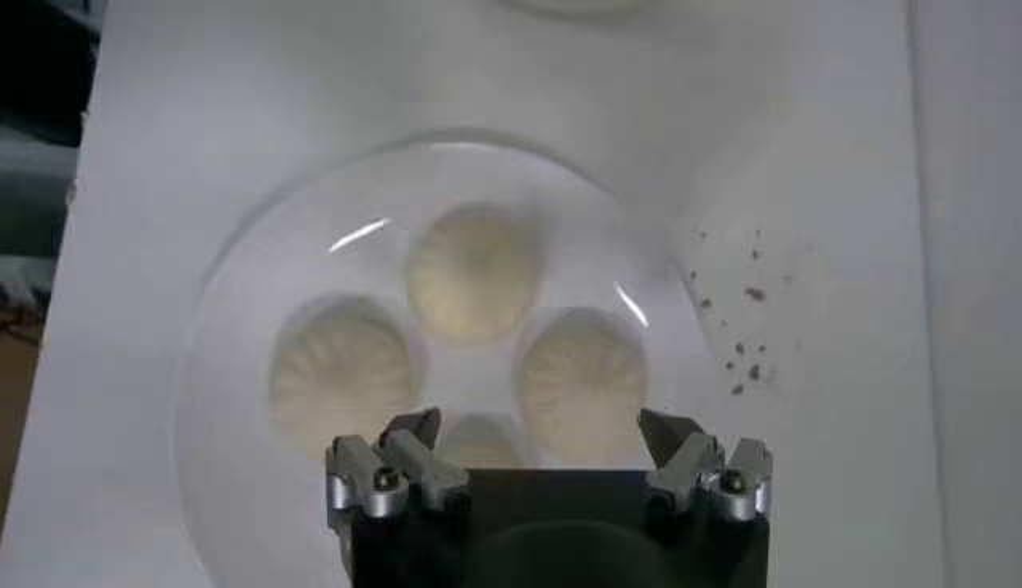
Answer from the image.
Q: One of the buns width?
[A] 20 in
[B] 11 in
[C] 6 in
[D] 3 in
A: [D]
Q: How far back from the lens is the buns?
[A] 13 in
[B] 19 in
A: [A]
